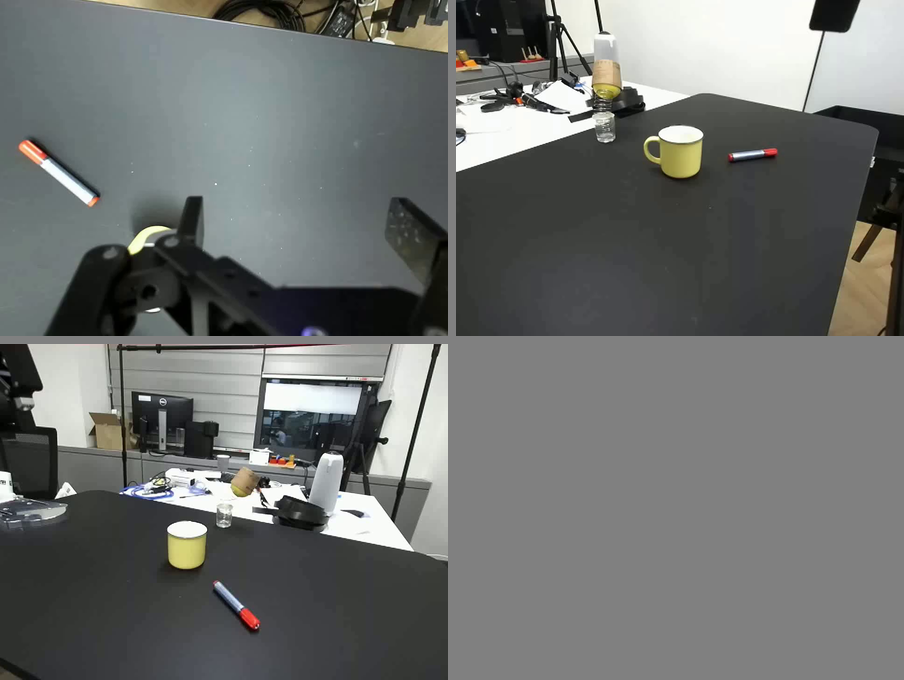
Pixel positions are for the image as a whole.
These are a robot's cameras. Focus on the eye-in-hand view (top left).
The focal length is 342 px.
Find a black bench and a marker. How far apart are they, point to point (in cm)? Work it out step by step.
Black bench: pixel (283, 116), depth ≈ 43.8 cm
Marker: pixel (59, 174), depth ≈ 49.1 cm
Gap in the image plane ≈ 32.1 cm
Depth gap = 49.1 - 43.8 = 5.3 cm
Distance = √(gap in the image plane² + depth gap²) = √(32.1² + 5.3²) = 32.5 cm
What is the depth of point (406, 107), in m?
0.42
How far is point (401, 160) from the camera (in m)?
0.45
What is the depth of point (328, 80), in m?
0.41
